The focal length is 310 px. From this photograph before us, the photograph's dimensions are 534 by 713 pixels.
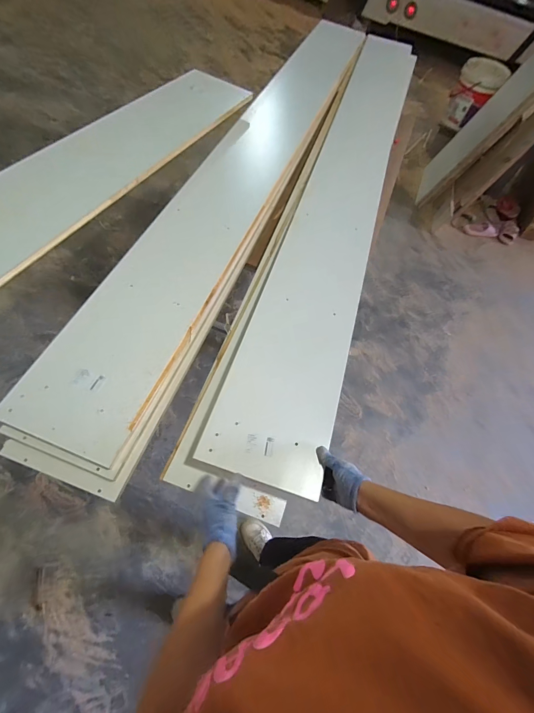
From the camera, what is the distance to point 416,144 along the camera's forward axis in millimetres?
2011

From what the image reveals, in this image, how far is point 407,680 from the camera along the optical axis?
7.17 inches

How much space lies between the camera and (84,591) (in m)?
1.03

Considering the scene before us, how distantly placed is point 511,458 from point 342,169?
1.26m

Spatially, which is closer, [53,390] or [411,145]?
[53,390]

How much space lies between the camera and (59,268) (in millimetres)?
1475

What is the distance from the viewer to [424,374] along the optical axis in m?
1.40

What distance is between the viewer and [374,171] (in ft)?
3.40

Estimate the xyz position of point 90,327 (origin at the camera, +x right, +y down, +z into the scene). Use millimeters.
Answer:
(-371, -61, 651)

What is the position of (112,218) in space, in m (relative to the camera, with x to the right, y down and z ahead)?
(-0.815, -0.731, 1.633)

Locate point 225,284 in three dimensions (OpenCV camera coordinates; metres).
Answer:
(-0.105, -0.183, 0.785)

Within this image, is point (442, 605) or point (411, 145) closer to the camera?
point (442, 605)

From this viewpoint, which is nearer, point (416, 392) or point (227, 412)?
point (227, 412)

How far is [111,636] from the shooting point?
1.03 meters

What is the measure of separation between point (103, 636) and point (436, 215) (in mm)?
2378

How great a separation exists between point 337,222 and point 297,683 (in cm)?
93.6

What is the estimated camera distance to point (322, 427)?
0.62 metres

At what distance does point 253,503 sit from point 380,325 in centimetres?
116.3

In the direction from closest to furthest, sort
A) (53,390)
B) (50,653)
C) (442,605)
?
(442,605), (53,390), (50,653)

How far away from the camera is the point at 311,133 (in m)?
1.17

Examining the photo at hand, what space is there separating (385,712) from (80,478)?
0.57m

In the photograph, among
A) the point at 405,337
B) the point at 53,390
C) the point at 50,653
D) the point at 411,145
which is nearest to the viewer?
the point at 53,390

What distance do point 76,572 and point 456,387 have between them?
63.93 inches
